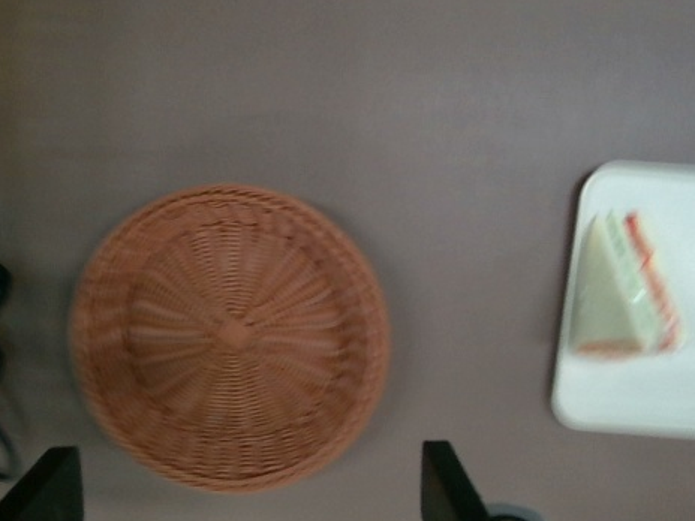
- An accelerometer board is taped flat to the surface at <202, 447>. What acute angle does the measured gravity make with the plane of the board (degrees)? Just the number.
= 51
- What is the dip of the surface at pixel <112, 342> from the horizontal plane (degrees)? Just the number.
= 56
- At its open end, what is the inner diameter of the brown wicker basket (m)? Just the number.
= 0.275
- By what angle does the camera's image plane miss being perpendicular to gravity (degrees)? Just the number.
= 8
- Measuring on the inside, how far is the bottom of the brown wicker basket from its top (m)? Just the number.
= 0.044
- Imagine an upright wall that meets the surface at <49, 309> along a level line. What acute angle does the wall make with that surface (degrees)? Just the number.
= 90
